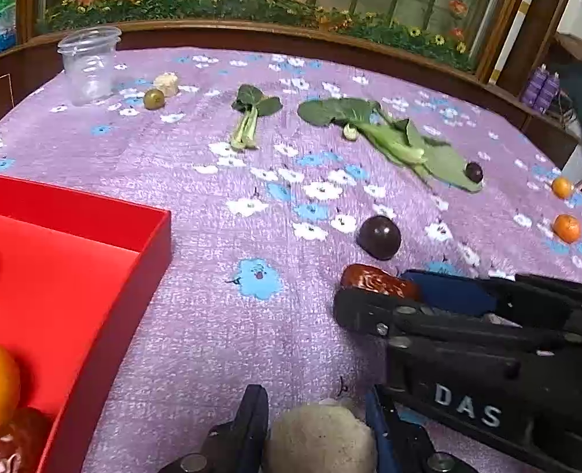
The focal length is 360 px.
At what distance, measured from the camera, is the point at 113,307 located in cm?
12.6

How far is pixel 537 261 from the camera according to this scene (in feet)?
0.874

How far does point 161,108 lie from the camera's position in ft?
1.161

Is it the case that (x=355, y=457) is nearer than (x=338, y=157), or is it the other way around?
(x=355, y=457)

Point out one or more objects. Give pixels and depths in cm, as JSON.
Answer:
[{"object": "pale chunk", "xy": [319, 457], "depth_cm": 8.6}, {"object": "tray", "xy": [29, 235], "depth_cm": 18.0}]

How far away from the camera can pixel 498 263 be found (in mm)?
248

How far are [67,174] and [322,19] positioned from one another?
1199mm

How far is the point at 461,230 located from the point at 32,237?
0.315 meters

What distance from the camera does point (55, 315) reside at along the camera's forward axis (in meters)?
0.147

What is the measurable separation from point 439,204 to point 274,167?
0.146 m

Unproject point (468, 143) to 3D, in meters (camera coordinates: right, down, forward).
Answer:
(0.251, -0.144, 0.461)

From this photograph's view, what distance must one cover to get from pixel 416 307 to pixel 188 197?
0.554 feet

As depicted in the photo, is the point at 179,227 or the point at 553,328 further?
the point at 179,227

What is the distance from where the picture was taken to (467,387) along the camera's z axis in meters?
0.074

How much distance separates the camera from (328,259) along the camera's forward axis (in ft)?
0.695

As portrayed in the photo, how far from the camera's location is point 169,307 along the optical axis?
169 mm

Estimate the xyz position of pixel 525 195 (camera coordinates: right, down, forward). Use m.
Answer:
(0.289, -0.064, 0.375)

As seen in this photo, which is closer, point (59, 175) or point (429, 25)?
point (59, 175)
